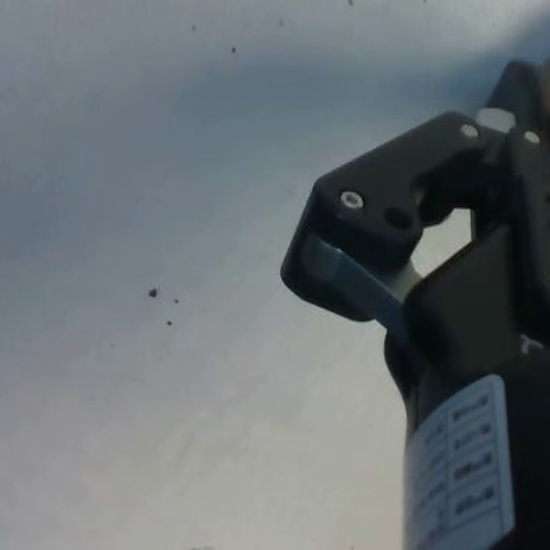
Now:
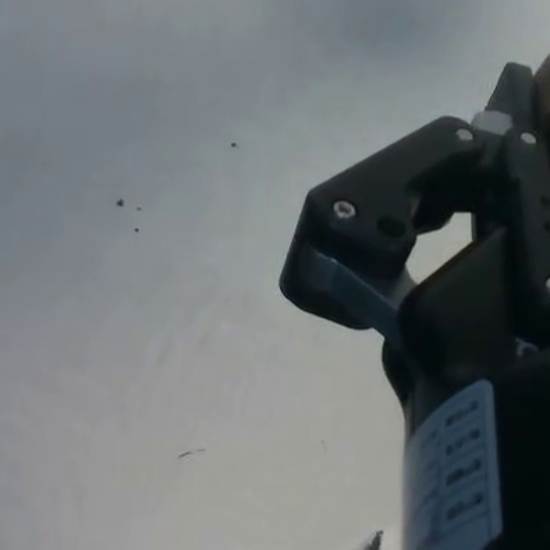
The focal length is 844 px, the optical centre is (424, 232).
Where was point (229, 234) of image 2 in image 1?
[282, 335]
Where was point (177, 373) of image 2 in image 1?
[194, 473]
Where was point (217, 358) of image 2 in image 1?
[245, 460]
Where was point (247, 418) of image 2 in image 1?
[269, 520]
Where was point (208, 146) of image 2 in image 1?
[274, 238]
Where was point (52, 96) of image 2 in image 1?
[79, 167]
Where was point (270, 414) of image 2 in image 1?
[297, 517]
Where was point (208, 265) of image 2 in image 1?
[250, 365]
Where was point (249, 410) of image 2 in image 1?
[273, 512]
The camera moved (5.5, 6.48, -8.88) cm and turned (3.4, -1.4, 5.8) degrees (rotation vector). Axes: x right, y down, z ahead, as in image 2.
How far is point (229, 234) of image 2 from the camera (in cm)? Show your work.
Match in image 1: (282, 335)
Lens distortion: small
With the camera's turn undone = (282, 335) rotated by (-3.4, 1.4, -5.8) degrees = (316, 399)
Shift in y = 399 - 234 = 165 px
Pixels from centre = 399 - 232 = 167 px
Depth = (focal length * move down - pixels from centre * move ahead) / shift = (844 * 6.48 - 167 * (-8.88)) / 165 = (5469.12 - (-1482.96)) / 165 = 6952.08 / 165 = 42.1 cm
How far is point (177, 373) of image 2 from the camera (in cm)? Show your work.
Match in image 1: (194, 473)
Lens distortion: small
With the camera's turn undone = (194, 473) rotated by (-3.4, 1.4, -5.8) degrees = (240, 548)
Shift in y = 548 - 373 = 175 px
Pixels from centre = 548 - 232 = 316 px
Depth = (focal length * move down - pixels from centre * move ahead) / shift = (844 * 6.48 - 316 * (-8.88)) / 175 = (5469.12 - (-2806.08)) / 175 = 8275.2 / 175 = 47.3 cm
